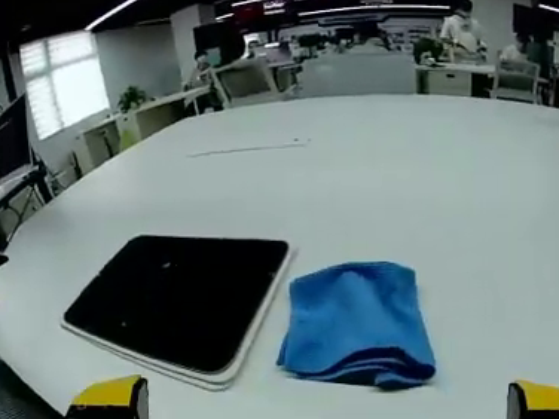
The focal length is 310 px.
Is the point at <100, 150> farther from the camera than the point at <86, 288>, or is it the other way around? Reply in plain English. The point at <100, 150>, it's more distant.
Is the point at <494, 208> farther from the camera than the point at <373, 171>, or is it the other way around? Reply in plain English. The point at <373, 171>, it's more distant.
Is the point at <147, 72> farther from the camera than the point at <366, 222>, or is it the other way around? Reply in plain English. The point at <147, 72>, it's more distant.
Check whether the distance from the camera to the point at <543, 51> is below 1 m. no
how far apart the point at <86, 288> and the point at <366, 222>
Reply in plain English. 0.333 m or so.
